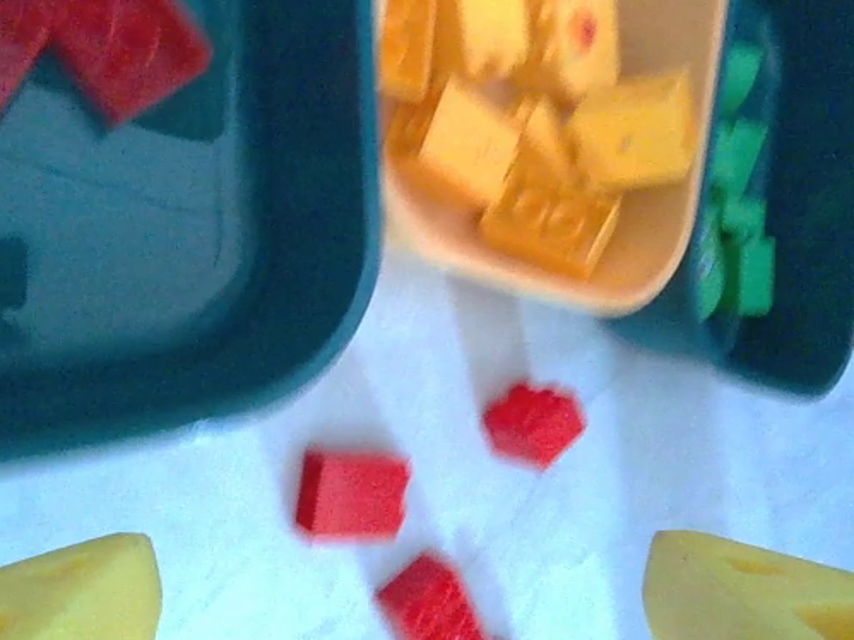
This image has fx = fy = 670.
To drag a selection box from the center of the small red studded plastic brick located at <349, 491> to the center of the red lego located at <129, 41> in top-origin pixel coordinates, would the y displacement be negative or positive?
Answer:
Negative.
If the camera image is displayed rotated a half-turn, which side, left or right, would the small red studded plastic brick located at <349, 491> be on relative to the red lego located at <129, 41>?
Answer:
Left.
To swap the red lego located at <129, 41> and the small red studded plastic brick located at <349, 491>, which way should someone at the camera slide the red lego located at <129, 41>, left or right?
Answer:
Right.
